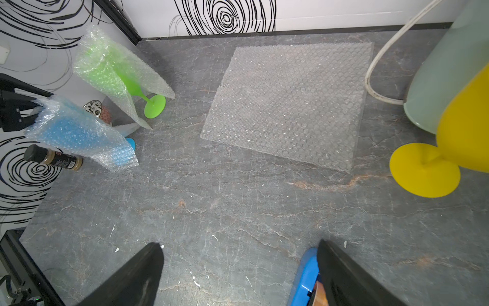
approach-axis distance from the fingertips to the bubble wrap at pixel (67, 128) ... 0.241m
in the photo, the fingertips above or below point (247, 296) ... Above
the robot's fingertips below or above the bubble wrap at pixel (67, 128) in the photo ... Below
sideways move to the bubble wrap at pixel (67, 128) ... Left by 0.328m
